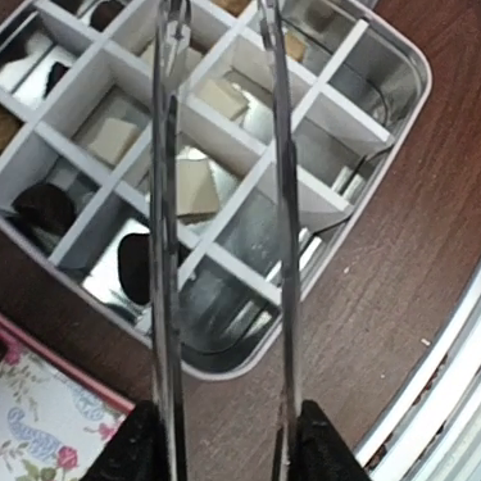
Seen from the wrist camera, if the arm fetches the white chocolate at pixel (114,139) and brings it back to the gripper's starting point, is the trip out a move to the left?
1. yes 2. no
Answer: 1
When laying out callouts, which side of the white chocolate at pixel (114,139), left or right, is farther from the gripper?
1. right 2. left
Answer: 2
